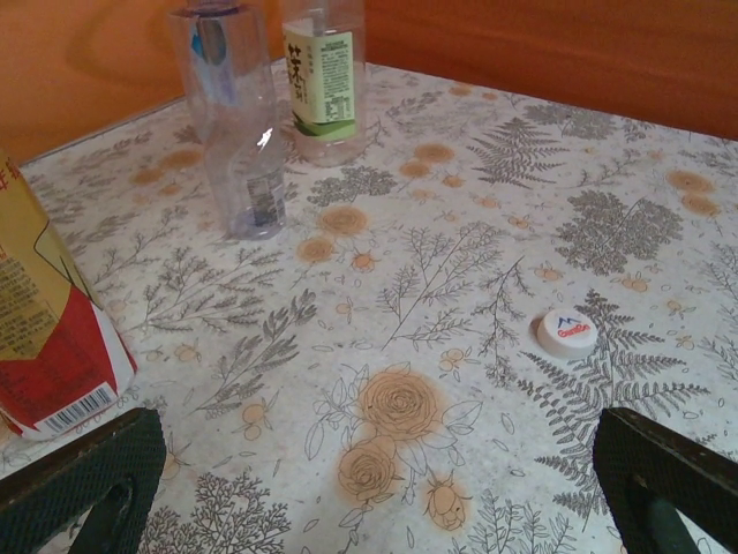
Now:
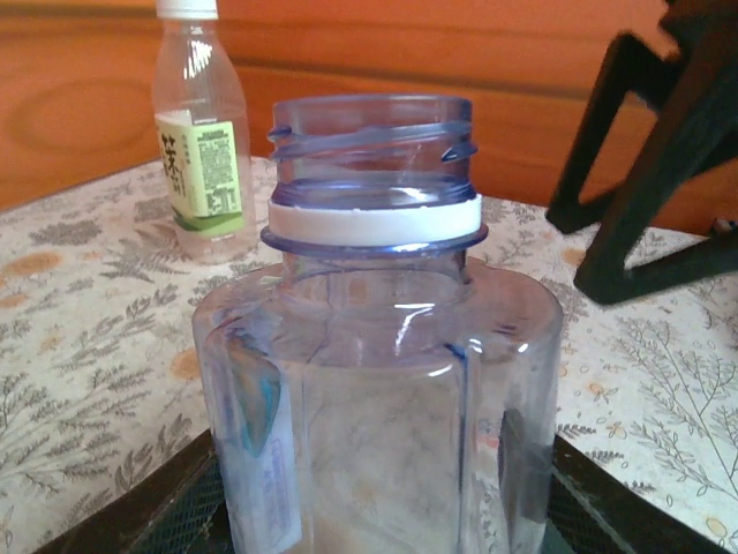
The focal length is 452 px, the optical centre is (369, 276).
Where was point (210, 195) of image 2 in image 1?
[328, 103]
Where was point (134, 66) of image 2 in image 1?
out of view
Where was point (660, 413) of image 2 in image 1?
[734, 334]
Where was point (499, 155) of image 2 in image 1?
[618, 64]
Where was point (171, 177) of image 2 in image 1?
[294, 84]
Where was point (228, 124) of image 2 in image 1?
[348, 34]
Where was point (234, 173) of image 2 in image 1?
[350, 83]
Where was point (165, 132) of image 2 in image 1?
[292, 42]
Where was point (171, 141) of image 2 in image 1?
[297, 51]
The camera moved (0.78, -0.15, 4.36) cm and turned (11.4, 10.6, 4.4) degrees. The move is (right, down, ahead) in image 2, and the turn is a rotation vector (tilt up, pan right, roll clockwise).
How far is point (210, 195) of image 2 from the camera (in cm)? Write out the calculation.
In image 1: (328, 103)
Lens distortion: small
Without the rotation = (328, 103) rotated by (-11.4, -10.6, -4.4) degrees = (236, 203)
Shift in x = 236 - 210 = 26 px
Pixels from centre = 236 - 369 = -133 px
Depth = (focal length * move right - pixels from centre * move ahead) / shift = (452 * 0.78 - (-133) * 4.36) / 26 = (352.56 - (-579.88)) / 26 = 932.44 / 26 = 35.9 cm
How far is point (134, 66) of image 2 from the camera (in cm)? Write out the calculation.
In image 1: out of view, so can't triangulate
Depth: about 60.8 cm
